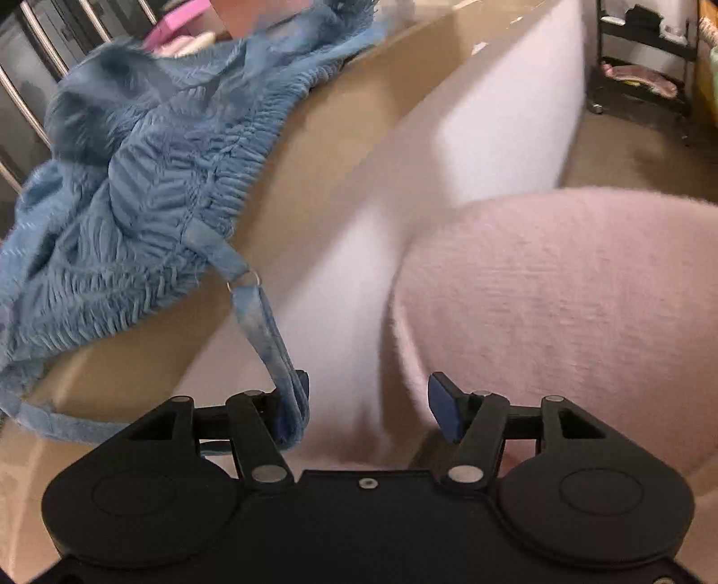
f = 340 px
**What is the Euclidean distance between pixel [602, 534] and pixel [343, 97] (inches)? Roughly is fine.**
About 6 inches.

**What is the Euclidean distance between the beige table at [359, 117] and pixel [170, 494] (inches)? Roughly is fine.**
About 6 inches.

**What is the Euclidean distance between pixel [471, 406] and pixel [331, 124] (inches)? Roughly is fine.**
About 5 inches.

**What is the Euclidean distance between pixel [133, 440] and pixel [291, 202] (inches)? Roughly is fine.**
About 4 inches.

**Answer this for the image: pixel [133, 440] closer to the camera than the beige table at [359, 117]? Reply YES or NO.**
YES

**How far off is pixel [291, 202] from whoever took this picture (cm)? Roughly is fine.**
About 13 centimetres from the camera.

